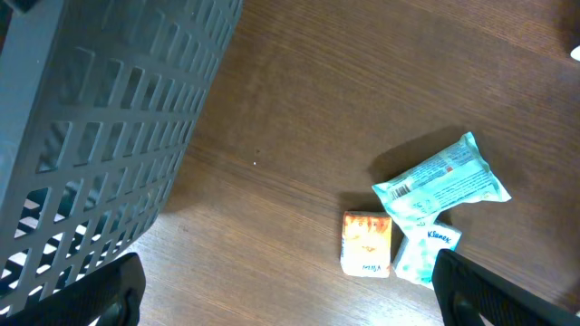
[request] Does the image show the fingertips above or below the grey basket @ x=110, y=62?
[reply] Below.
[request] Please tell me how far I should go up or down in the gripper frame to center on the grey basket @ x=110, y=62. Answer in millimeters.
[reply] 51mm up.
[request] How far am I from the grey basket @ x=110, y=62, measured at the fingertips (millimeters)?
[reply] About 154mm.
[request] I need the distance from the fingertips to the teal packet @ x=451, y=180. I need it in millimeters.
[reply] About 286mm.
